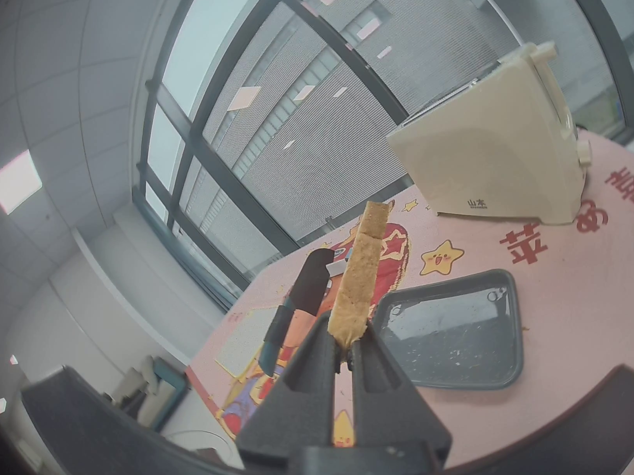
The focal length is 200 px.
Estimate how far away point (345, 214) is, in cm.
155.2
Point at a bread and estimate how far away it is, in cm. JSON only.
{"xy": [357, 273], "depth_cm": 8.1}
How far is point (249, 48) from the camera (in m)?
1.091
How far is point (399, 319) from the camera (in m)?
0.206
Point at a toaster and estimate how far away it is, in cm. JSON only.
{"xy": [495, 146], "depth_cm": 16.2}
